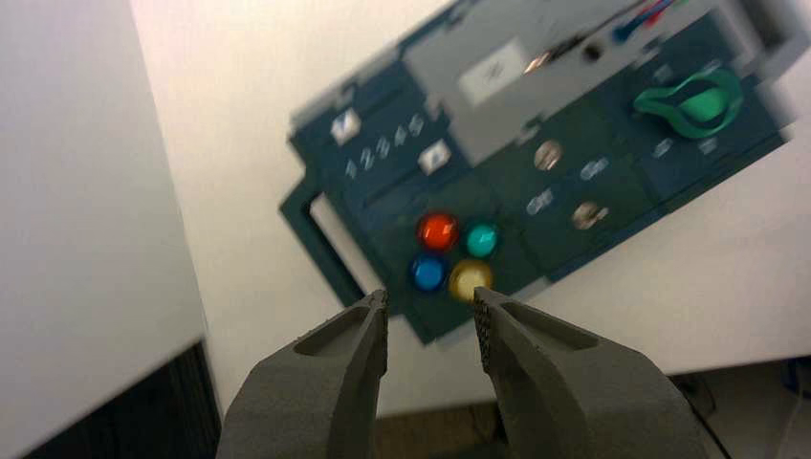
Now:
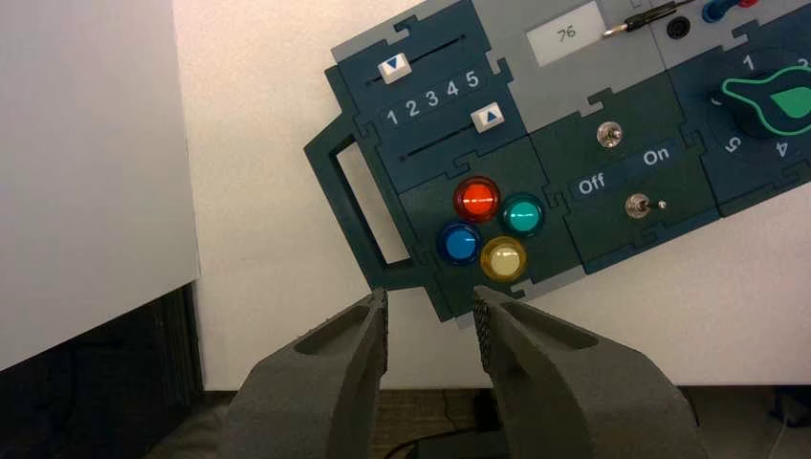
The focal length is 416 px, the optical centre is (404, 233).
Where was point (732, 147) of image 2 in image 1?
[659, 152]
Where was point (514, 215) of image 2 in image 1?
[472, 241]
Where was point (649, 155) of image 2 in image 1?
[587, 169]
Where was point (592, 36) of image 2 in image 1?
[514, 75]
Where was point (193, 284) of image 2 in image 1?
[203, 342]
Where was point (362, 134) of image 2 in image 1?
[328, 185]
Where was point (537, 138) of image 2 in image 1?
[482, 169]
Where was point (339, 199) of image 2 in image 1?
[316, 248]
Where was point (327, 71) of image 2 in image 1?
[288, 138]
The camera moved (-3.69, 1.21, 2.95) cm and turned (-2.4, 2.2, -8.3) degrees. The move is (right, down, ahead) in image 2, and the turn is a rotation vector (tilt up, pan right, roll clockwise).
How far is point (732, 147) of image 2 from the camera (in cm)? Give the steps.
Match in image 1: (659, 152)
Lens distortion: small
Corrected for the turn = (659, 152) rotated by (2.4, -2.2, 8.3) degrees = (649, 172)
Parallax in x = 649 - 732 = -83 px
Pixels from centre = 649 - 404 = 245 px
Depth = (focal length * move right - pixels from centre * move ahead) / parallax = (416 * (-3.69) - 245 * 2.95) / (-83) = (-1535.04 - 722.75) / (-83) = -2257.79 / (-83) = 27.2 cm
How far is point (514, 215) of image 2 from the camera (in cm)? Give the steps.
Match in image 1: (472, 241)
Lens distortion: small
Corrected for the turn = (472, 241) rotated by (2.4, -2.2, 8.3) degrees = (455, 232)
Parallax in x = 455 - 514 = -59 px
Pixels from centre = 455 - 404 = 51 px
Depth = (focal length * move right - pixels from centre * move ahead) / parallax = (416 * (-3.69) - 51 * 2.95) / (-59) = (-1535.04 - 150.45) / (-59) = -1685.49 / (-59) = 28.6 cm
